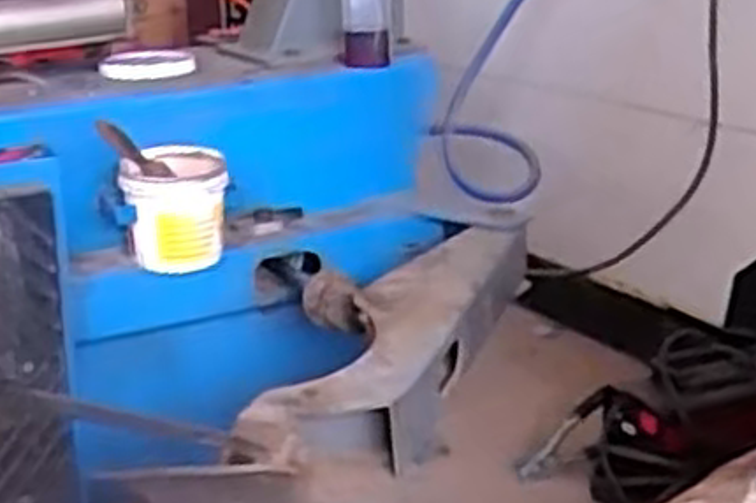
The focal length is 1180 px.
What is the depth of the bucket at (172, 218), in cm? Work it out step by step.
Edge pixels: (172, 145), (172, 275)
Physical size ≈ 15.0 cm
Apparent size = 275 − 145 = 130 px
Depth = focal length × physical size / apparent size = 1180 × 15.0 / 130 = 136.2 cm
